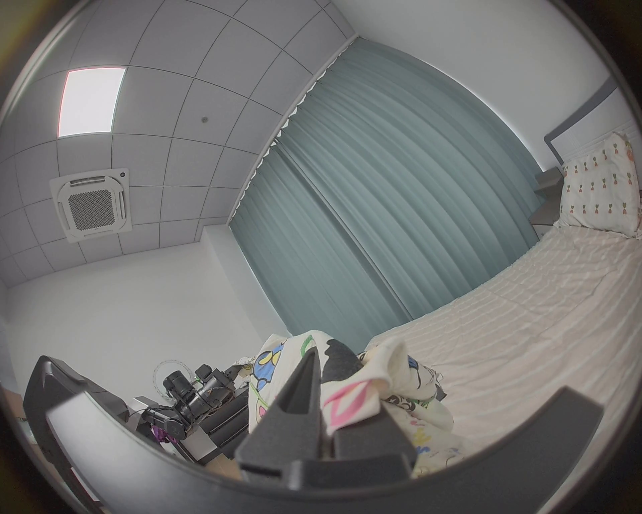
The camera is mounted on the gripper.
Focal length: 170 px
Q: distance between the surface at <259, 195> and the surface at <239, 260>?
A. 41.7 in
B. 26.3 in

A.

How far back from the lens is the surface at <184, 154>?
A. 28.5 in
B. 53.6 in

B.

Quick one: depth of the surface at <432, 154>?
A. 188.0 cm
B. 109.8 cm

B.

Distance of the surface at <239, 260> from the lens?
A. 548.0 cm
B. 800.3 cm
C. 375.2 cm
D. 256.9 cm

D.

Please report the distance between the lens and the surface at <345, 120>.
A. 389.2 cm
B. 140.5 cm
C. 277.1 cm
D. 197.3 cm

B.

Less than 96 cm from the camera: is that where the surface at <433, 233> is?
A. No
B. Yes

A.

